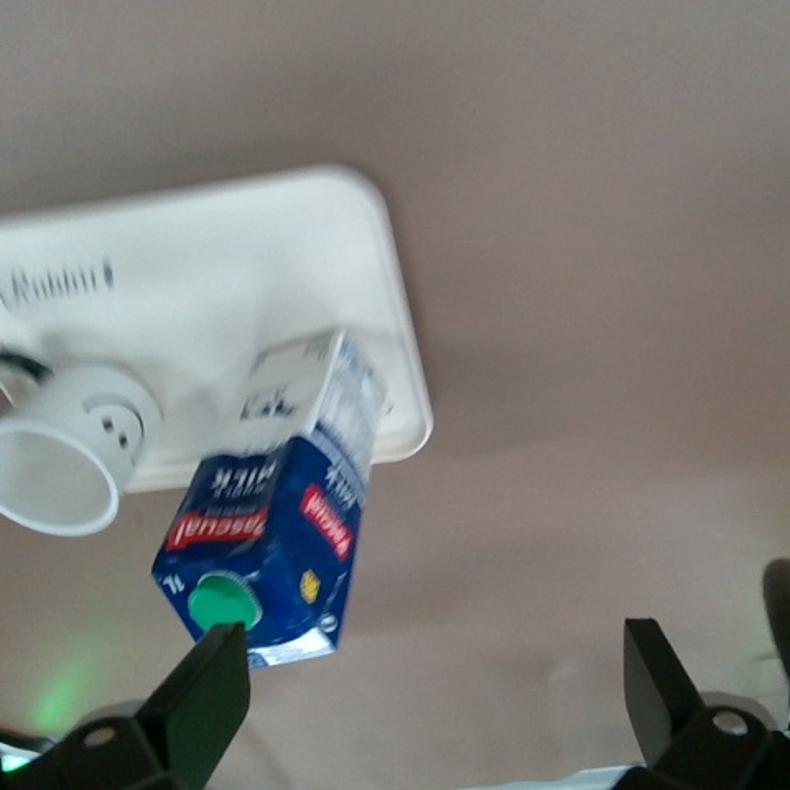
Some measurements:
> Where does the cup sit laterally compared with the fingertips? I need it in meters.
left: 0.28
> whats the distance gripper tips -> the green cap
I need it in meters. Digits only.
0.17
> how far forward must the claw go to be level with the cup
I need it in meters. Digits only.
0.28
